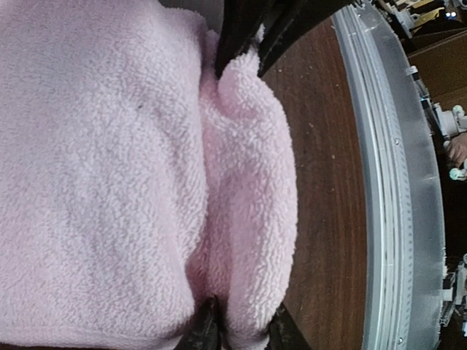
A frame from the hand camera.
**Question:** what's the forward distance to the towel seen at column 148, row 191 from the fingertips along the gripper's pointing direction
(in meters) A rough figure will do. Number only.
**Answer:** 0.01

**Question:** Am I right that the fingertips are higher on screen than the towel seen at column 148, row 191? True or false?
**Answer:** false

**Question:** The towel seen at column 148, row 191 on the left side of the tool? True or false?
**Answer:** true

